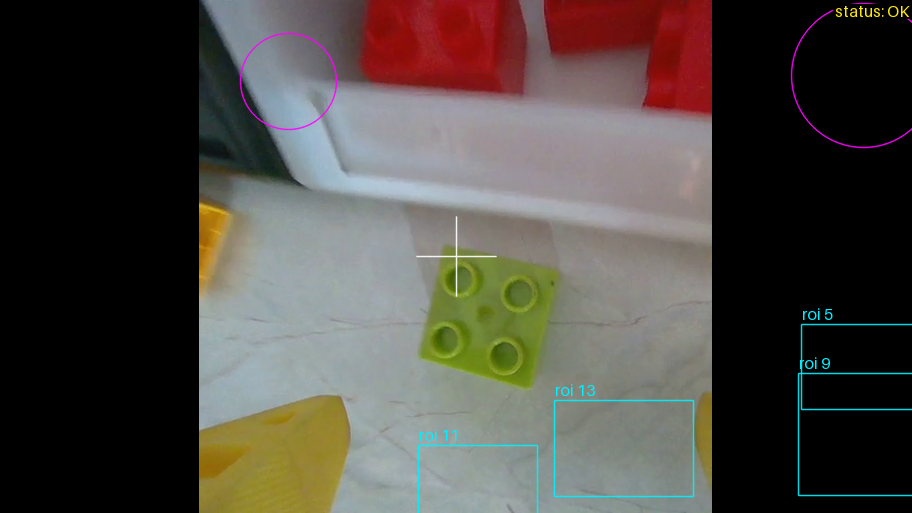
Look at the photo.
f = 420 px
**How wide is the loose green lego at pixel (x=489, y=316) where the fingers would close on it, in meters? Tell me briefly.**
Just about 0.031 m.

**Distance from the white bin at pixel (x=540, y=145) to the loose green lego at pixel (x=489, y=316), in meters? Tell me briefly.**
It comes to 0.046 m.

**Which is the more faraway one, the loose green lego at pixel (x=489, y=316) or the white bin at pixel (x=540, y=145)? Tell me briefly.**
The farther one is the loose green lego.

